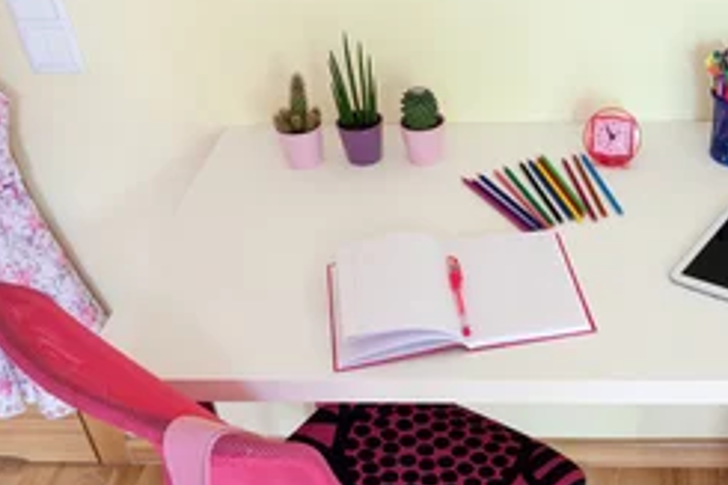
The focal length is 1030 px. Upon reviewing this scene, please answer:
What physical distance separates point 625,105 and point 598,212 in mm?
286

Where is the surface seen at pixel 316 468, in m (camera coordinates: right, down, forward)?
(-0.04, 0.19, 0.88)

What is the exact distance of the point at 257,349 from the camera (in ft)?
3.92

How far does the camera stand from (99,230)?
6.15ft

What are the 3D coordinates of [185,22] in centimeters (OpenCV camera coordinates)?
(-25, -32, 162)

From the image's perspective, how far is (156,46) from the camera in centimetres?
166

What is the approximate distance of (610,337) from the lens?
1.13m

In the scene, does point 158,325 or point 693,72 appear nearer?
point 158,325

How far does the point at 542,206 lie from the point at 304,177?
0.35m

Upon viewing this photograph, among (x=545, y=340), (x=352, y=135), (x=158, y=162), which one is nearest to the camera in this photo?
(x=545, y=340)

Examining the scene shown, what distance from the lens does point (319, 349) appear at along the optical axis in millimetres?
1181

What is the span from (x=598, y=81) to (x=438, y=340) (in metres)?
0.59

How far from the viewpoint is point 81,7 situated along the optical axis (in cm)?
165

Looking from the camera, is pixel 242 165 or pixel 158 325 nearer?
pixel 158 325

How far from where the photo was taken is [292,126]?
4.94ft

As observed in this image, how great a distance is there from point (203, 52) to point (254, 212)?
33cm

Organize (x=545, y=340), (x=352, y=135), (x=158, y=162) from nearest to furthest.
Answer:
(x=545, y=340), (x=352, y=135), (x=158, y=162)

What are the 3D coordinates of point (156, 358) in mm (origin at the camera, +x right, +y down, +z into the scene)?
(-224, 132, 1199)

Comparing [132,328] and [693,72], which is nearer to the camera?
[132,328]

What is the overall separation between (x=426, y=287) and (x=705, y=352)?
0.33 metres

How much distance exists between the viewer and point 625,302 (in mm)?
1178

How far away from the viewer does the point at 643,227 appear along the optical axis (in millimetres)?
1296

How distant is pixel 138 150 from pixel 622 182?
2.62 feet
